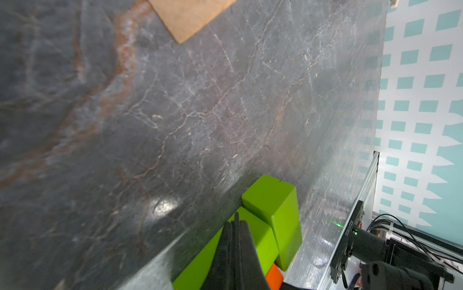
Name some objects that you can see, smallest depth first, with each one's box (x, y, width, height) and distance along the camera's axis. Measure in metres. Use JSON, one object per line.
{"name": "brown cardboard piece", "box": [148, 0, 88, 44], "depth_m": 0.073}
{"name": "green block", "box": [173, 207, 105, 83], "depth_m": 0.094}
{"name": "green block", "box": [242, 175, 60, 96], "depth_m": 0.112}

